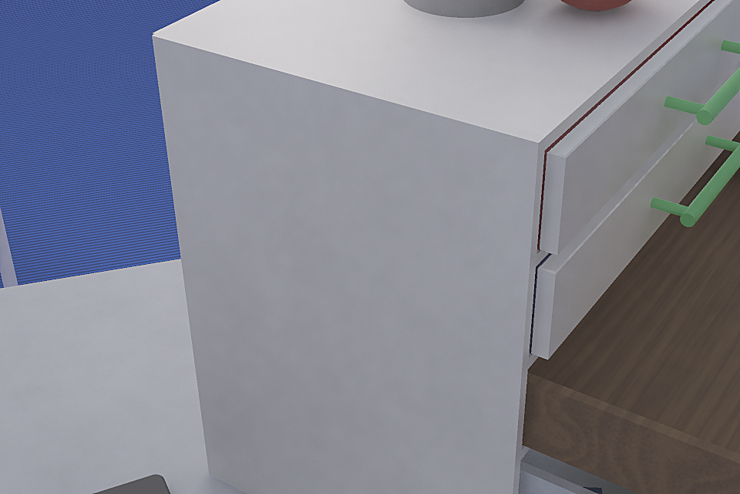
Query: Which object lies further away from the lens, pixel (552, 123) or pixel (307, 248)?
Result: Pixel (307, 248).
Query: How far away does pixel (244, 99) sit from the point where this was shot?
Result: 75.0 cm.
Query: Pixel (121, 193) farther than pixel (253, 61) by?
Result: 212.1 cm.
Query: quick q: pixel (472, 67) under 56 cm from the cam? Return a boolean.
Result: False
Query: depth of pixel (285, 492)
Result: 94.3 cm.
